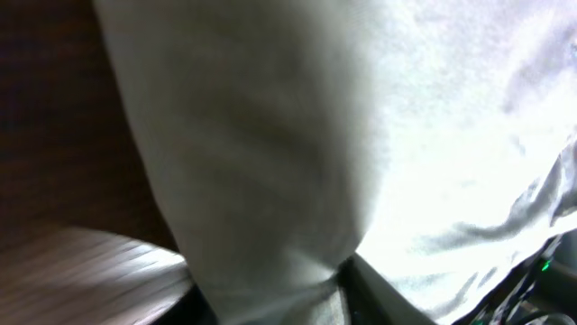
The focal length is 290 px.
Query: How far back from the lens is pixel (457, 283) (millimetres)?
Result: 208mm
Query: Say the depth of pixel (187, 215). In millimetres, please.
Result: 78mm
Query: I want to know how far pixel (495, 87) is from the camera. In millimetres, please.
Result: 140mm
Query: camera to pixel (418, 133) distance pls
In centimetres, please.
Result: 12.1cm
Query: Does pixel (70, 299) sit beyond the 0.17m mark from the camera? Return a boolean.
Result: false
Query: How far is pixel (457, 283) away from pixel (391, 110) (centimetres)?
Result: 16.8cm
